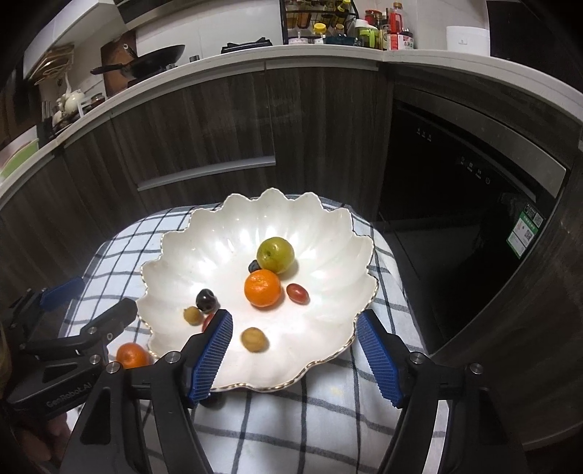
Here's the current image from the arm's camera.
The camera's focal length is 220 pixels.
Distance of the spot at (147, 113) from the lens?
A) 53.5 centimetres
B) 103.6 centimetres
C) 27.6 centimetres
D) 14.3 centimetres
A)
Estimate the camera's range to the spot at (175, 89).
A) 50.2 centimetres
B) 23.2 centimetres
A)
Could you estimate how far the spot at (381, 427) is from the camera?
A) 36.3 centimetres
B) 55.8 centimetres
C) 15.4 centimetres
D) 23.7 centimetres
C)
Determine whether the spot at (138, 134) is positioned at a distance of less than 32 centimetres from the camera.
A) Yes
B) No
B)
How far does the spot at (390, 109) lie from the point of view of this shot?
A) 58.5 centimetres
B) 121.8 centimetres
A)
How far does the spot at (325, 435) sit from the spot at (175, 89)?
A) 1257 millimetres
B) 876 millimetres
B)
